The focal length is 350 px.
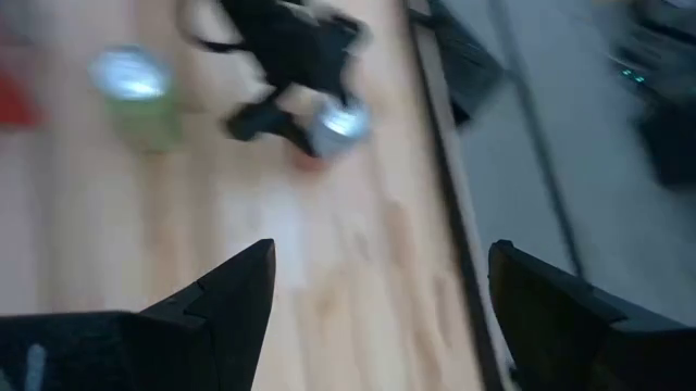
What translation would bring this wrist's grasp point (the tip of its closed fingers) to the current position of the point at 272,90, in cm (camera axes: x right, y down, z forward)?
(-8.9, -12.5, 23.9)

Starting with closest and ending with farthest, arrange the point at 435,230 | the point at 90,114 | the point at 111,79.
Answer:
the point at 111,79
the point at 90,114
the point at 435,230

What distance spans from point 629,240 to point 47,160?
2.455 metres

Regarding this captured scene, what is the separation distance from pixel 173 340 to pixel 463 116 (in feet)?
3.198

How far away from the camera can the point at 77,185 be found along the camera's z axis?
373 millimetres

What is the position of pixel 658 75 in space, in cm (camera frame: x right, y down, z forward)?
(197.5, -78.5, 221.8)

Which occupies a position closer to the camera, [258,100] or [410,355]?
[258,100]

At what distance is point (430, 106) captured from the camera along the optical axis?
0.562 meters

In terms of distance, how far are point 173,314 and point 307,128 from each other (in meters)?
0.358

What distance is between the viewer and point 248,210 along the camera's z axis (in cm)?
43.4

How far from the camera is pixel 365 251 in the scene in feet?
1.572

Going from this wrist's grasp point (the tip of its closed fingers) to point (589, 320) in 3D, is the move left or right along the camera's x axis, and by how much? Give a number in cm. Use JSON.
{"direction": "right", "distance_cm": 3.6}

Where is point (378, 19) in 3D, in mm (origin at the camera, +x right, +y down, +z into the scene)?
(46, -297, 577)

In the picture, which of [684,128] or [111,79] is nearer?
[111,79]

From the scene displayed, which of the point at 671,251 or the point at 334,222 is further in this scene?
the point at 671,251

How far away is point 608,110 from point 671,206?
71.2 centimetres

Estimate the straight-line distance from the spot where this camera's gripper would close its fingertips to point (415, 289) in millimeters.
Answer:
409

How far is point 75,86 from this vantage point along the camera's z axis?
392 millimetres

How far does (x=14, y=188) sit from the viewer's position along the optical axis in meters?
0.322

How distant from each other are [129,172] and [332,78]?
0.261m

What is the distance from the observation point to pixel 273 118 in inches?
13.63

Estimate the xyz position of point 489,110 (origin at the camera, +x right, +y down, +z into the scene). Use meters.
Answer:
(0.707, -0.445, 1.770)

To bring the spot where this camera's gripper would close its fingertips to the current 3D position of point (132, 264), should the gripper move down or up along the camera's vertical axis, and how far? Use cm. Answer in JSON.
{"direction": "down", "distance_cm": 5.5}

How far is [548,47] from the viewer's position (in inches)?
81.56

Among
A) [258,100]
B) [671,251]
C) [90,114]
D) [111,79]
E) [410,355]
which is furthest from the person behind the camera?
[671,251]

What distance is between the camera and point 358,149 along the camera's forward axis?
1.670ft

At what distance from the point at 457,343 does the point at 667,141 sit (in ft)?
7.804
